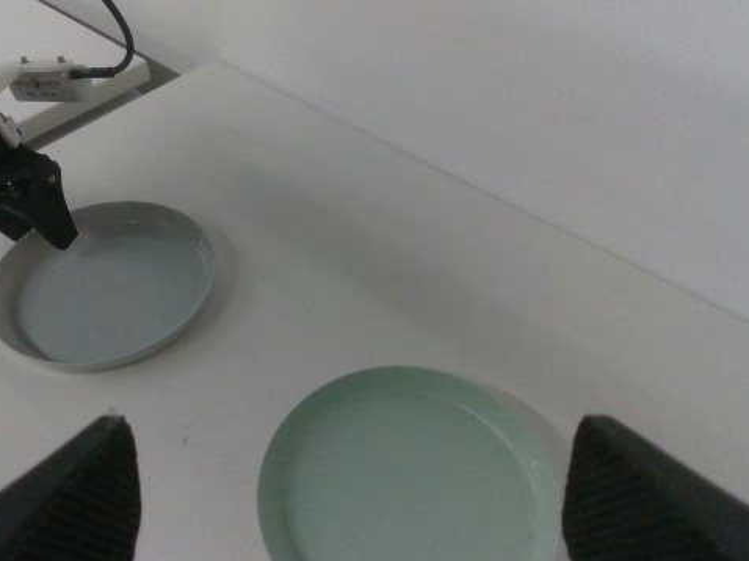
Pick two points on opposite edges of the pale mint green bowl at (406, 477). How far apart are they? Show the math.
Actual size ≈ 19.4 cm
Opposite edges: (264, 465), (552, 465)
Size in pixels = 552 − 264 = 288 px
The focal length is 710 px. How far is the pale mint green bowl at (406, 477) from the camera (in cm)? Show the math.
Distance = focal length × actual size ÷ size in pixels = 710 × 19.4 ÷ 288 = 47.8 cm
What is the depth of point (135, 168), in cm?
71.9
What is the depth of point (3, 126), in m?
0.558
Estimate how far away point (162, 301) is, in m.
0.593
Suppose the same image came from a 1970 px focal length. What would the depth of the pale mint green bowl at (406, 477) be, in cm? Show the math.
Distance = focal length × actual size ÷ size in pixels = 1970 × 19.4 ÷ 288 = 132.7 cm
